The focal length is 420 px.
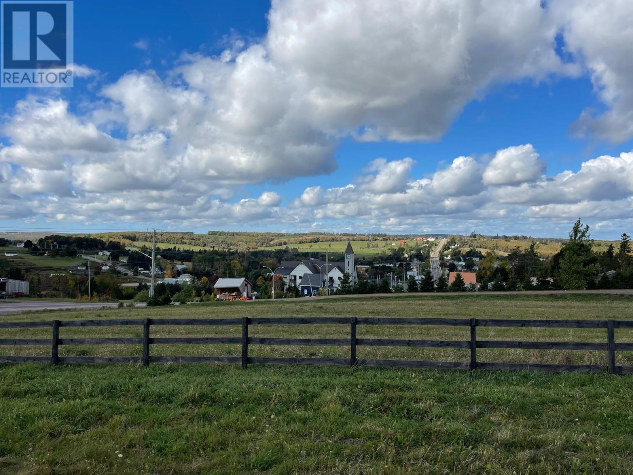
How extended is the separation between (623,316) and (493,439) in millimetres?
23343

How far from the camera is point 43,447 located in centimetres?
559

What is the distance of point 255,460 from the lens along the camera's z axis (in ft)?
17.1

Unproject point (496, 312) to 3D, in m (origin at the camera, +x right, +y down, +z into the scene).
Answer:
(11.01, 4.62, 25.97)

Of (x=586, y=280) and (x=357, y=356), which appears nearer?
(x=357, y=356)

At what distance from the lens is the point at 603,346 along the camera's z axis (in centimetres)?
879

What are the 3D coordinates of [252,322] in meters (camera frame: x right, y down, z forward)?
(-1.51, 2.00, 9.97)

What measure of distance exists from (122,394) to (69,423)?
1292mm

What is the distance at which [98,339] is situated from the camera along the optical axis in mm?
10148

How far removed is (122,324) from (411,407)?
7527mm

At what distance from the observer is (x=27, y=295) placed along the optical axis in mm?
79188

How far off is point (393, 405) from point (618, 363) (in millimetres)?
6428

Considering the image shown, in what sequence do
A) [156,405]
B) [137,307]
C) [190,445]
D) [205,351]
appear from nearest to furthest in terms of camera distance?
[190,445] → [156,405] → [205,351] → [137,307]

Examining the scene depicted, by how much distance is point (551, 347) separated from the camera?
8.90 metres

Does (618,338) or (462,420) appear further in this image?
(618,338)

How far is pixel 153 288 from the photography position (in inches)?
1996

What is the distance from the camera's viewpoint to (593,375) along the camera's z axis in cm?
866

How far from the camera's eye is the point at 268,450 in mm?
5422

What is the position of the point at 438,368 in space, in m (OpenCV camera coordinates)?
(2.66, 2.84, 9.20)

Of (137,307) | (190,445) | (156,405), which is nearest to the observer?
(190,445)

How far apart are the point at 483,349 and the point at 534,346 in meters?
3.35

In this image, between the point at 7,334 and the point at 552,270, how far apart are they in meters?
68.8

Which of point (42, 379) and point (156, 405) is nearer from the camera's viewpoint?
point (156, 405)
